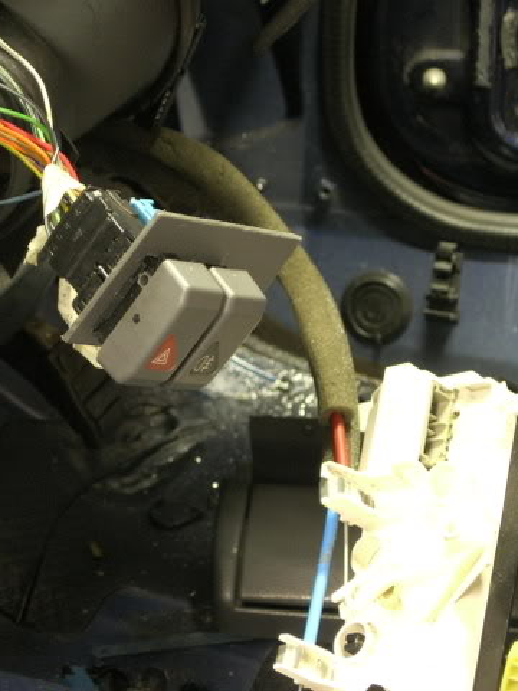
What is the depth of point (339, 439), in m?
0.998
